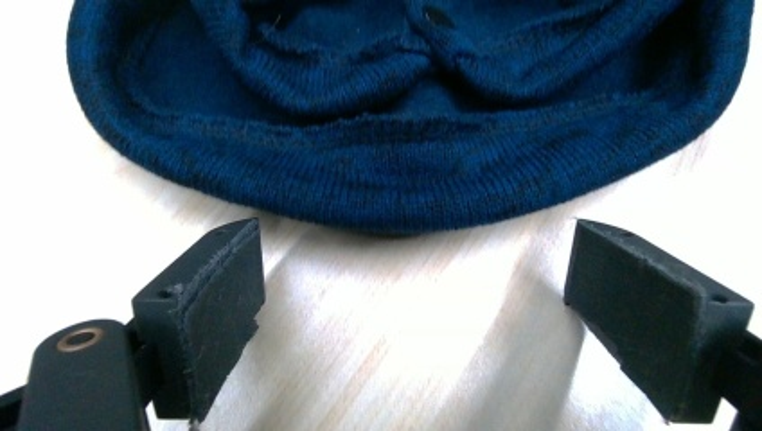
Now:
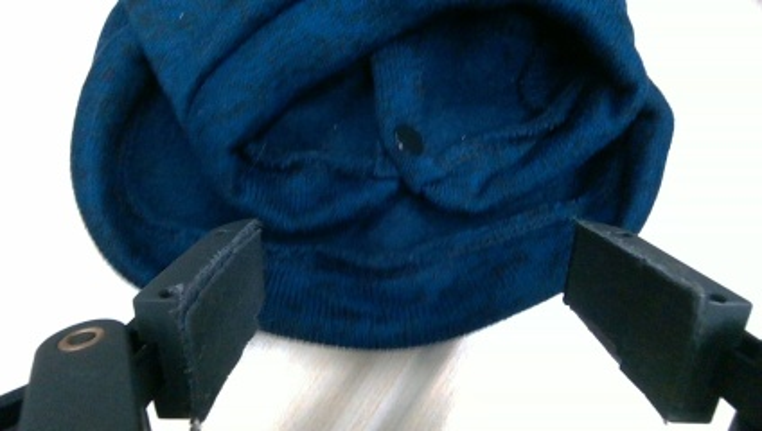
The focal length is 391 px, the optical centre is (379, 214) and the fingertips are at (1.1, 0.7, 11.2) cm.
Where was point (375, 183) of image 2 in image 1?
[402, 55]
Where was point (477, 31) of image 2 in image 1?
out of view
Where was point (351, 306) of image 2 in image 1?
[373, 180]
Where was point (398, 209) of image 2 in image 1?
[428, 91]
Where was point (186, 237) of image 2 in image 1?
[187, 123]
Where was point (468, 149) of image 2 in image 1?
[506, 41]
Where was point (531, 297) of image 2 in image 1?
[599, 167]
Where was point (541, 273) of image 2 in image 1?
[608, 145]
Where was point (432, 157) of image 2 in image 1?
[466, 36]
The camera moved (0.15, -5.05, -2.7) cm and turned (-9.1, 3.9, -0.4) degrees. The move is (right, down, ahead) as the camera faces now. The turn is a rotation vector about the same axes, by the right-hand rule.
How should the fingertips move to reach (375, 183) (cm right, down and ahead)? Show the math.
Match in image 1: (402, 55)
Lens distortion: small
Corrected for the turn = (402, 55) rotated by (9.1, -3.9, 0.4) degrees = (378, -23)
Shift in y = -23 - 183 = -206 px
Pixels from centre = -23 - 214 = -237 px
Depth = (focal length × move down - pixels from centre × move ahead) / shift = (391 × (-5.05) - (-237) × (-2.7)) / (-206) = (-1974.55 - 639.9) / (-206) = -2614.45 / (-206) = 12.7 cm
Right of the camera = (x - centre x) × depth / focal length = (375 - 379) × 12.7 / 391 = -0.1 cm
Down from the camera = (y - centre y) × depth / focal length = (183 - 214) × 12.7 / 391 = -1.0 cm
From the fingertips = (right, down, depth) - fingertips = (-0.1, -1.0, 12.7) - (1.1, 0.7, 11.2) = (-1.2, -1.7, 1.5) cm
Between the fingers? no
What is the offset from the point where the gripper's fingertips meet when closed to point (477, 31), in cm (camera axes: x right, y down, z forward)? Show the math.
Match in image 1: out of view, so can't triangulate
Depth by eye ≈ 13.8 cm
Right of the camera = (x - centre x) × depth / focal length = (477 - 379) × 13.8 / 391 = 3.5 cm
Down from the camera = (y - centre y) × depth / focal length = (31 - 214) × 13.8 / 391 = -6.5 cm
From the fingertips = (right, down, depth) - fingertips = (3.5, -6.5, 13.8) - (1.1, 0.7, 11.2) = (2.4, -7.2, 2.6) cm
Between the fingers? no
